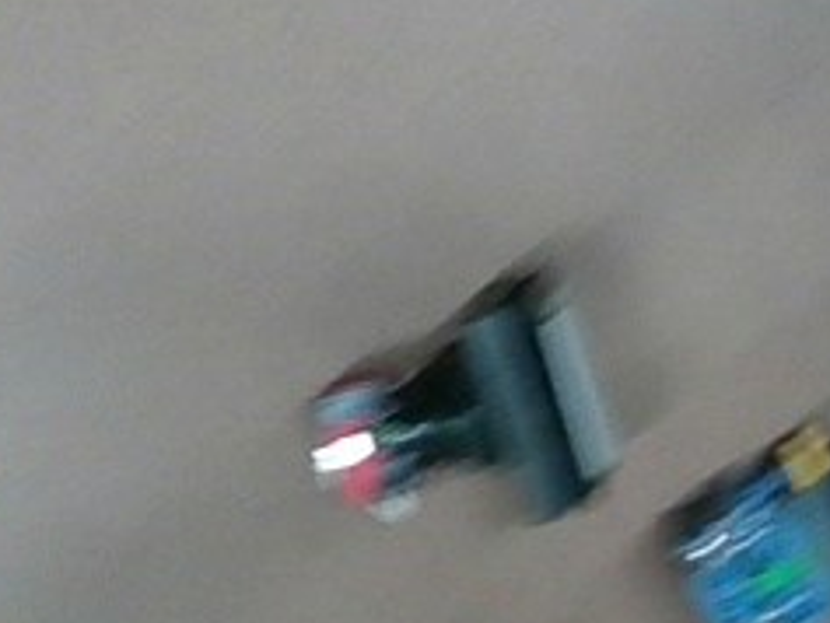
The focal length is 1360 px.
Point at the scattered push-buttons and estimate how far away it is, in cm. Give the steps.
Position in the image: (464, 397)
Endpoints: (334, 493), (591, 365)
Size in pixels = √((591 - 334)² + (493 - 365)²) = 287 px
Actual size ≈ 6.7 cm
Depth = focal length × actual size / size in pixels = 1360 × 6.7 / 287 = 31.7 cm
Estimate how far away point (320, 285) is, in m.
0.319
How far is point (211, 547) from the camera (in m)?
0.329
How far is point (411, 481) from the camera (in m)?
0.309
